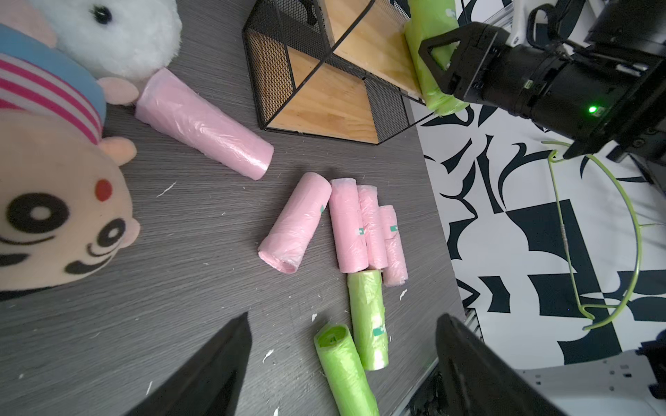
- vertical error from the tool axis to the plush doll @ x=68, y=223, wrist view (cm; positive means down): -1.4
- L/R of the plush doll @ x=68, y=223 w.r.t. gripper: left
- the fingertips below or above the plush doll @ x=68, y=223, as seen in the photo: below
